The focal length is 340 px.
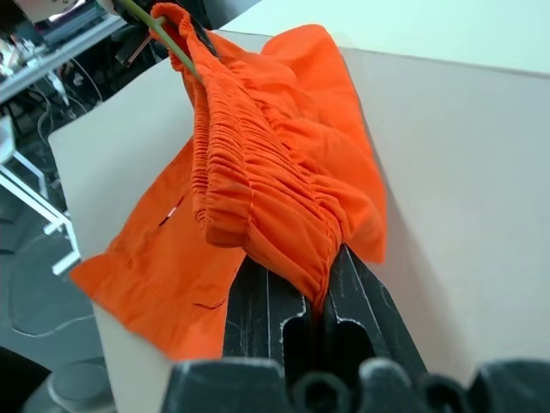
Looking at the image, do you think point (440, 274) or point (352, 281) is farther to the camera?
point (440, 274)

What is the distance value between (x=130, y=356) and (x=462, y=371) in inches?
8.45

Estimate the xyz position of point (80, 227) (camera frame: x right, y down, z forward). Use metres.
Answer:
(-0.228, 0.027, 0.399)

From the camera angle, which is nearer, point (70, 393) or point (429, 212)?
point (429, 212)

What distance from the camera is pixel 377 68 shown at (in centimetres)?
34.7

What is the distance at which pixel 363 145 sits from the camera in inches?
9.75

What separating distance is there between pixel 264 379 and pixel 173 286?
8.95 inches

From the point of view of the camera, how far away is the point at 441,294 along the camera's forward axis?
0.177 meters

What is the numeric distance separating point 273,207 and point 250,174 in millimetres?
10

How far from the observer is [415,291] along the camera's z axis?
0.182 metres

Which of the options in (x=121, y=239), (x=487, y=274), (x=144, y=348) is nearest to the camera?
(x=487, y=274)

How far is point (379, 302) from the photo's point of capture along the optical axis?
63 millimetres

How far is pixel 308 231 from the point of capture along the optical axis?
0.223 feet

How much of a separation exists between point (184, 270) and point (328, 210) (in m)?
0.202

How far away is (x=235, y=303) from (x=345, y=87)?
29.0 centimetres

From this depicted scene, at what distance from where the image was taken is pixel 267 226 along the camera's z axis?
6.6cm

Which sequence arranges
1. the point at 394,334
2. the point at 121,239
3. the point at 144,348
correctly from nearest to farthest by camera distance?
the point at 394,334 → the point at 144,348 → the point at 121,239

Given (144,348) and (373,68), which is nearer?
(144,348)

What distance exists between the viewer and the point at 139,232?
1.059 ft

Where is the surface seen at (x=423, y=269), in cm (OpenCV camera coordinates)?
(8.6, 3.7, 19.0)

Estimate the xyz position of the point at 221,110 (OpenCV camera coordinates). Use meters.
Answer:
(-0.014, -0.025, 0.091)

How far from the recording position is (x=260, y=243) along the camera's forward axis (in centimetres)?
6.5
